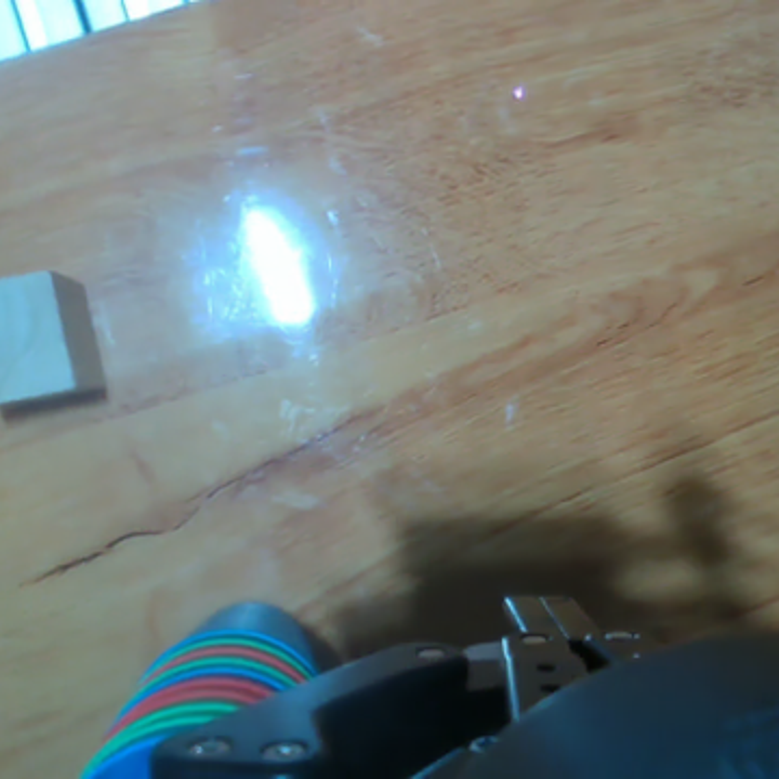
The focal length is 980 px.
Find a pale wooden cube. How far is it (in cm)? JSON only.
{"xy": [14, 325], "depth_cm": 38.6}
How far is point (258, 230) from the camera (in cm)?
44.3
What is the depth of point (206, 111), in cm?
44.1
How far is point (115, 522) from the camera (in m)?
0.442
